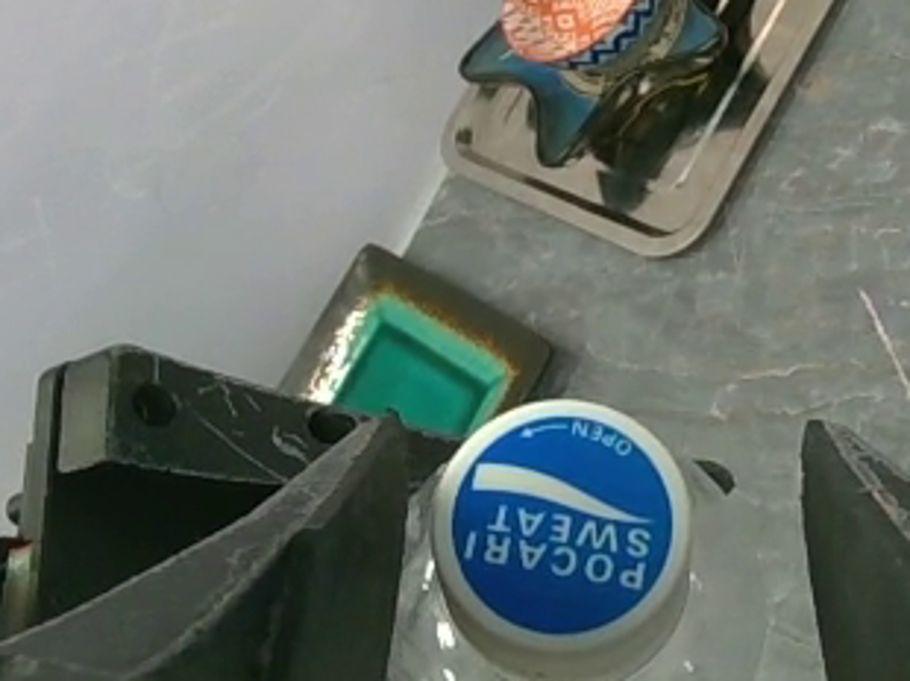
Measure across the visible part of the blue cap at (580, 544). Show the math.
Real span ≈ 2.9 cm
Opposite edges: (435, 544), (688, 544)
Span in the image = 688 - 435 = 253 px
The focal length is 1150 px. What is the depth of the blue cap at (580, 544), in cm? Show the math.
Distance = focal length · real span / span in the image = 1150 · 2.9 / 253 = 13.2 cm
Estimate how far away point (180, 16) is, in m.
0.73
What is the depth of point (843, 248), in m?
0.61
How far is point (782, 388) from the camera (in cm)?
60.3
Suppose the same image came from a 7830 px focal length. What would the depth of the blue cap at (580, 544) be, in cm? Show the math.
Distance = focal length · real span / span in the image = 7830 · 2.9 / 253 = 89.8 cm
